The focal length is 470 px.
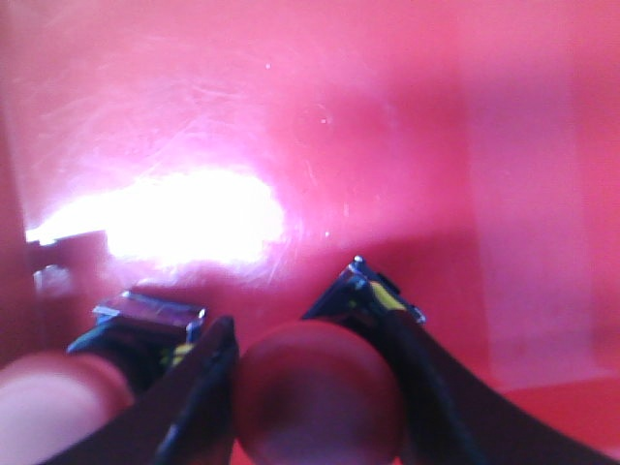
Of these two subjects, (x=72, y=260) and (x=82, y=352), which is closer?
(x=82, y=352)

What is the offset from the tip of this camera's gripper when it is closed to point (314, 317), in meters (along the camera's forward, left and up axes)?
(0.046, 0.000, -0.001)

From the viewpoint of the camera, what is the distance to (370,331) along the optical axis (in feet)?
0.46

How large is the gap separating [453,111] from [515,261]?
5.9cm

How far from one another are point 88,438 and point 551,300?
6.35 inches

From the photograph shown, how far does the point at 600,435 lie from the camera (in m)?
0.16

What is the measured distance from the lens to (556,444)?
0.06 metres

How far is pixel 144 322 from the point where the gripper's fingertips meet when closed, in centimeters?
6.5

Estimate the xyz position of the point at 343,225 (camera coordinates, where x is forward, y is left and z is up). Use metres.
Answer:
(0.177, -0.011, -0.001)

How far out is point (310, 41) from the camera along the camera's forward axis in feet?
0.56

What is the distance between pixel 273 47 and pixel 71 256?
0.11 m

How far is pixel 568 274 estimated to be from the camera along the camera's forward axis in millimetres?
176

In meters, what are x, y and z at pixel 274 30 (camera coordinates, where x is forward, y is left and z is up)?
(0.172, 0.014, 0.069)

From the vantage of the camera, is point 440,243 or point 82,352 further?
point 440,243

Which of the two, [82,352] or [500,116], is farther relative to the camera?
[500,116]

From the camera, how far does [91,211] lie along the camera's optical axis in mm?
176

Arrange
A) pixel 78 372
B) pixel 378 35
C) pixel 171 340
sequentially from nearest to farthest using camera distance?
pixel 78 372 → pixel 171 340 → pixel 378 35

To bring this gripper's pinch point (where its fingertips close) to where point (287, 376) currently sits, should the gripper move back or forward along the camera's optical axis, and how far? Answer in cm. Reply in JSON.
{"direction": "back", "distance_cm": 2.3}

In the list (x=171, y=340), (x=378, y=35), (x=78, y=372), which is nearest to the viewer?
(x=78, y=372)

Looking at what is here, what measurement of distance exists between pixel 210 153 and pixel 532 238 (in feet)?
0.40

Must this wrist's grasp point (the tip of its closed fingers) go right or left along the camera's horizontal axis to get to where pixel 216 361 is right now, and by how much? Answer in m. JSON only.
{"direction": "left", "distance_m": 0.019}

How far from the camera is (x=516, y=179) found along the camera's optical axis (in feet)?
0.57

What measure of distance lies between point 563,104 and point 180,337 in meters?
0.16

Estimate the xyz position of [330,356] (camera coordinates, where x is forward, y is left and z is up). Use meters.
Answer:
(0.094, -0.004, -0.027)

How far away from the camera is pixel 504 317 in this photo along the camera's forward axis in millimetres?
177

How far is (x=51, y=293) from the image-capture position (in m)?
0.18

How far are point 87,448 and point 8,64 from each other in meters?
0.17
